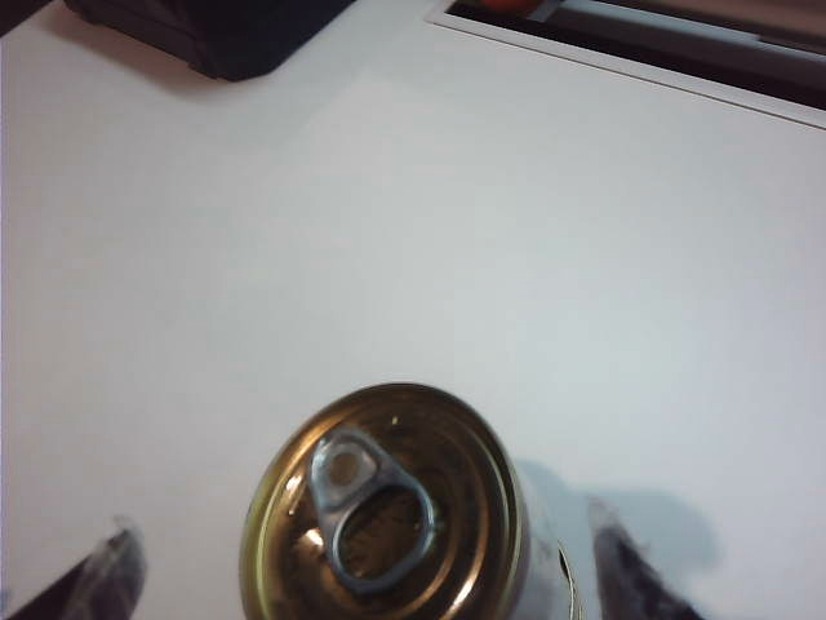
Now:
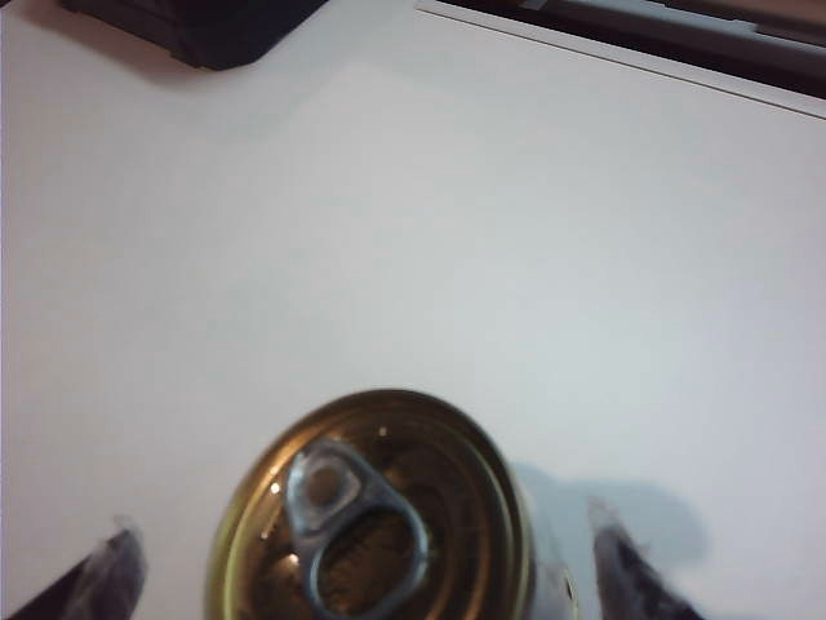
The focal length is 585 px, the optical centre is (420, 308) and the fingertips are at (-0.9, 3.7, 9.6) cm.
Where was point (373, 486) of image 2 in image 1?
[387, 468]
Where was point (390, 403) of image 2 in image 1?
[401, 395]
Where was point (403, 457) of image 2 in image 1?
[413, 443]
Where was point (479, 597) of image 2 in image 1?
[479, 562]
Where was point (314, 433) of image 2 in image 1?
[333, 422]
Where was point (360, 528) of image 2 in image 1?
[376, 504]
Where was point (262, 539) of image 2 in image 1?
[289, 515]
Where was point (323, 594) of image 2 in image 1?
[344, 561]
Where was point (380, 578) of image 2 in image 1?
[394, 546]
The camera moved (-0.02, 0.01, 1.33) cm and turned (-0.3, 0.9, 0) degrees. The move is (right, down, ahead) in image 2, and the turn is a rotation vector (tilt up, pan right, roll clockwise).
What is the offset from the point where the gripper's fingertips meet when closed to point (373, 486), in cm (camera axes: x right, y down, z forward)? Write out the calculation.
Match in image 1: (387, 468)
Lens distortion: small
Without the rotation = (387, 468) rotated by (0.3, -0.9, 0) degrees = (378, 465)
Shift in y = 465 − 486 = -21 px
Pixels from centre = 465 − 308 = 157 px
Depth = (focal length × move down − pixels from centre × move ahead) ÷ shift = (585 × 0.01 − 157 × 1.33) ÷ (-21) = (5.85 − 208.81) ÷ (-21) = -202.96 ÷ (-21) = 9.7 cm
Right of the camera = (x − centre x) × depth ÷ focal length = (373 − 420) × 9.7 ÷ 585 = -0.8 cm
Down from the camera = (y − centre y) × depth ÷ focal length = (486 − 308) × 9.7 ÷ 585 = 3.0 cm
From the fingertips = (right, down, depth) − fingertips = (-0.8, 3.0, 9.7) − (-0.9, 3.7, 9.6) = (0.1, -0.7, 0.1) cm
Between the fingers? yes
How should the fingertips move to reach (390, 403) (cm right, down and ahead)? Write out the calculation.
Match in image 1: (401, 395)
Lens distortion: small
Without the rotation = (401, 395) rotated by (0.3, -0.9, 0) degrees = (392, 392)
Shift in y = 392 − 403 = -11 px
Pixels from centre = 392 − 308 = 84 px
Depth = (focal length × move down − pixels from centre × move ahead) ÷ shift = (585 × 0.01 − 84 × 1.33) ÷ (-11) = (5.85 − 111.72) ÷ (-11) = -105.87 ÷ (-11) = 9.6 cm
Right of the camera = (x − centre x) × depth ÷ focal length = (390 − 420) × 9.6 ÷ 585 = -0.5 cm
Down from the camera = (y − centre y) × depth ÷ focal length = (403 − 308) × 9.6 ÷ 585 = 1.6 cm
From the fingertips = (right, down, depth) − fingertips = (-0.5, 1.6, 9.6) − (-0.9, 3.7, 9.6) = (0.4, -2.1, 0.0) cm
Between the fingers? maybe
